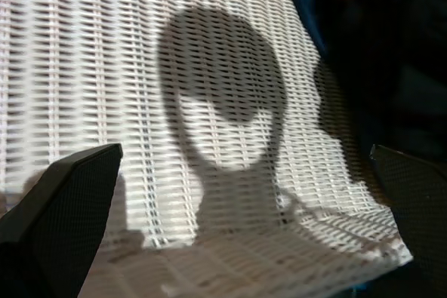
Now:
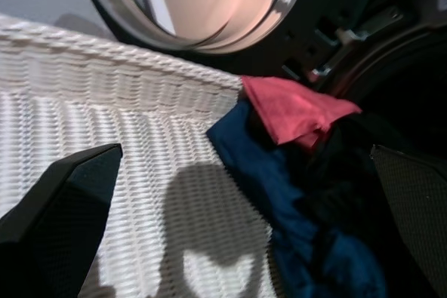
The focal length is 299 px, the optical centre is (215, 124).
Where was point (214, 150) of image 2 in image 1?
[296, 9]
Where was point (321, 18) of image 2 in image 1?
out of view
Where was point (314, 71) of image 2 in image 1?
out of view
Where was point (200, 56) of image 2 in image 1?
out of view
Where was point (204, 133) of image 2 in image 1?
out of view
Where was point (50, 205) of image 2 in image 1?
on the gripper
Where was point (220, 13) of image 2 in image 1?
out of view
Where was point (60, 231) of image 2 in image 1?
on the gripper
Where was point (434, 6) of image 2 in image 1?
out of view
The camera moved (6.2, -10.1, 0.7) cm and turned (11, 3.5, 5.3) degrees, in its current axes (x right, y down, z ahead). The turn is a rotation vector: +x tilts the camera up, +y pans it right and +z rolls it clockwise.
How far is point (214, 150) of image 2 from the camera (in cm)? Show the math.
Same point in image 1: (296, 9)
Lens distortion: small
Corrected for the turn = (296, 9) rotated by (-11, -3.5, -5.3) degrees = (265, 66)
Disparity in y = 66 - 150 = -84 px
Pixels from centre = 66 - 124 = -58 px
Depth = (focal length * move down - pixels from centre * move ahead) / disparity = (299 * (-10.1) - (-58) * 0.7) / (-84) = (-3019.9 - (-40.6)) / (-84) = -2979.3 / (-84) = 35.5 cm
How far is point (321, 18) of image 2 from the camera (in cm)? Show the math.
Same point in image 1: out of view, so can't triangulate
Estimated depth ≈ 33.5 cm
